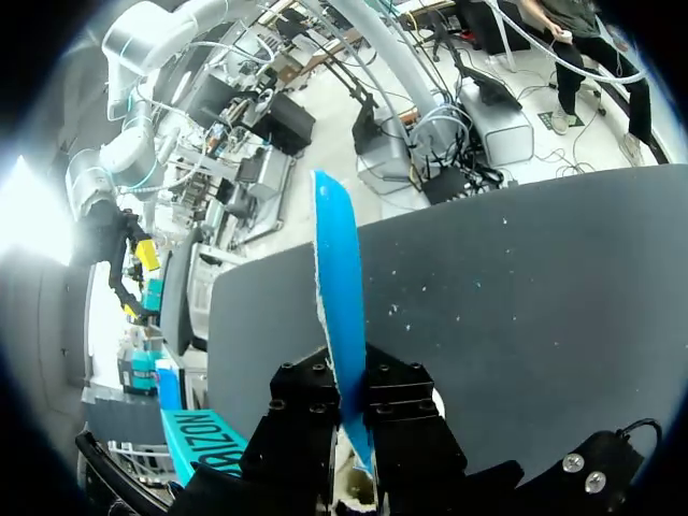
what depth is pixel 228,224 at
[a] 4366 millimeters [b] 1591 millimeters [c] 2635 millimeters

c

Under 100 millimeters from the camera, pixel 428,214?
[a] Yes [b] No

b

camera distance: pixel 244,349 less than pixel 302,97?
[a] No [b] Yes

b

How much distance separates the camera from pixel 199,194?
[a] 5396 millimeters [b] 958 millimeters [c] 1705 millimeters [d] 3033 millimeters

d

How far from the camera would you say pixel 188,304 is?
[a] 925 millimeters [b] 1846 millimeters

a

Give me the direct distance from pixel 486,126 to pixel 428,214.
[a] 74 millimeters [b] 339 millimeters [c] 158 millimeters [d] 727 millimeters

d

